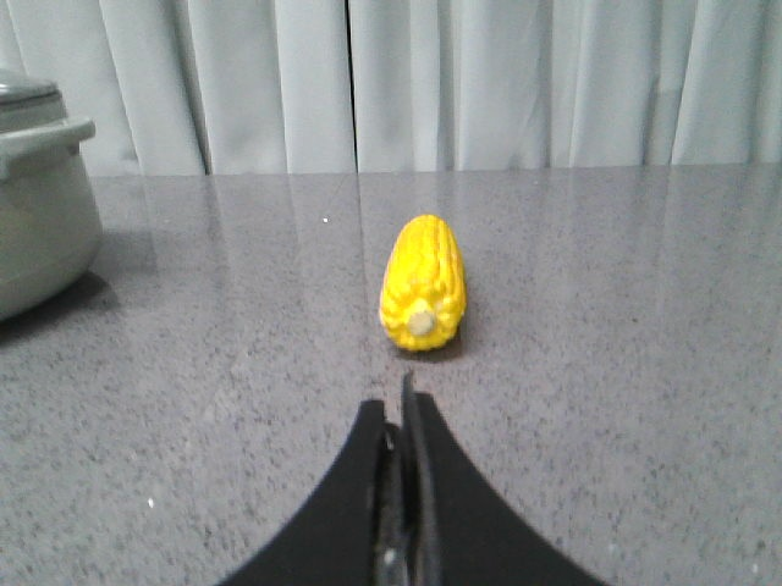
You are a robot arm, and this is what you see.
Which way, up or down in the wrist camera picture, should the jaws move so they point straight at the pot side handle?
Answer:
up
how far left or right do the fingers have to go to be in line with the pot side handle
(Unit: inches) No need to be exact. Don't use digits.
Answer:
eight inches left
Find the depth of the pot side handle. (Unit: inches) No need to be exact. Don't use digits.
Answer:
fourteen inches
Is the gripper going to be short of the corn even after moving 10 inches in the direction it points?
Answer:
no
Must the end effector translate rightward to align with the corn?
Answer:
yes
